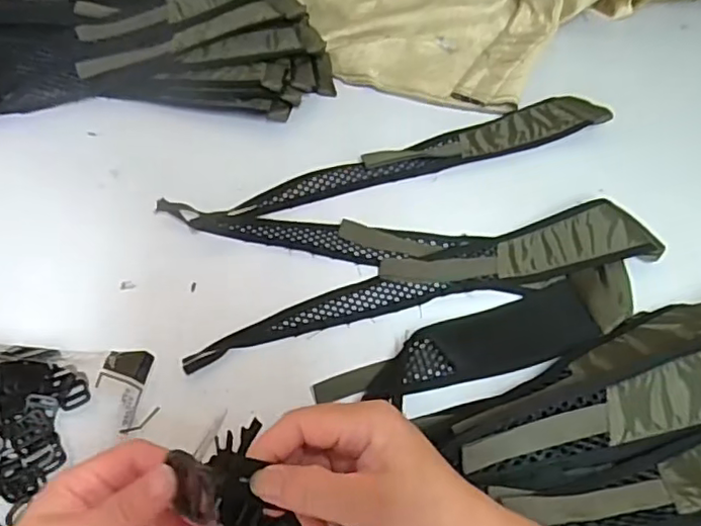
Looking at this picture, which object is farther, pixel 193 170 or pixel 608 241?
pixel 193 170

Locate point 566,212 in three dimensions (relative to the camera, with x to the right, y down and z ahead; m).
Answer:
(0.227, -0.052, 0.659)

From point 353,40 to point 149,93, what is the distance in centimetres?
28.4

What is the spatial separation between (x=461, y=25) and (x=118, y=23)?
0.465 meters

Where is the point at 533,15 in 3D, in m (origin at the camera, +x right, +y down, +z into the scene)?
(0.251, -0.340, 0.865)

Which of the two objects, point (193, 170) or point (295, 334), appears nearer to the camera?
point (295, 334)

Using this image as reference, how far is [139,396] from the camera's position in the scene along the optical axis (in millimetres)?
525

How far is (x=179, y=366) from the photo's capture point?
0.564 metres

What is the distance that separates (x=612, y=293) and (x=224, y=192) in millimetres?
424

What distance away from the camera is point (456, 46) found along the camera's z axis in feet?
2.800

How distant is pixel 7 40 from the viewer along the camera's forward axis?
0.767 metres

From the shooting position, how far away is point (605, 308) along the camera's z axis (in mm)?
576

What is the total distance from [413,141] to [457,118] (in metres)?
0.071

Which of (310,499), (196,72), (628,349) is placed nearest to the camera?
(310,499)

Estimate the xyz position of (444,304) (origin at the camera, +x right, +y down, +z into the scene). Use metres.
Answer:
(0.091, 0.041, 0.606)

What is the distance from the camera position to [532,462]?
1.508 ft

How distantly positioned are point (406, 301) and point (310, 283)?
9.9 cm

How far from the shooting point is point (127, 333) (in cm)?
58.4

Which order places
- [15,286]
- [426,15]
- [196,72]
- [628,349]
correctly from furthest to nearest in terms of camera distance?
[426,15]
[196,72]
[15,286]
[628,349]

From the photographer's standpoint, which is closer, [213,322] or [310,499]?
[310,499]

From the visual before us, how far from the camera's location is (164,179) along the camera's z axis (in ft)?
2.292

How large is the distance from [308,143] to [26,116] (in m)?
0.358

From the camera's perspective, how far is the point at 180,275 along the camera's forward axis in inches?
24.72
